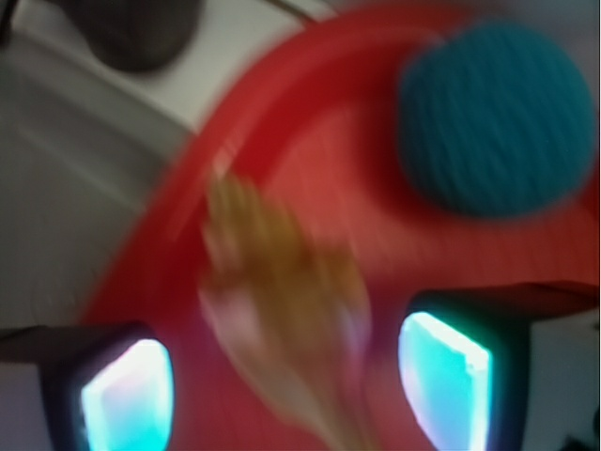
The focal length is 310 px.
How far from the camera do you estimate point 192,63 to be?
0.088 metres

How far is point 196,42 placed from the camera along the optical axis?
0.289ft

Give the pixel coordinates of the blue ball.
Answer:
(488, 112)

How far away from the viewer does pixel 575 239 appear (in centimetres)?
8.8

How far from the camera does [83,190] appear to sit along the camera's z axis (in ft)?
0.278

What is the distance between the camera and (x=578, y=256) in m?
0.088

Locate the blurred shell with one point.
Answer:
[271,302]

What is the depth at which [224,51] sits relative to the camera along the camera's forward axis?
8.8 cm

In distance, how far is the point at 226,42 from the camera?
0.088m
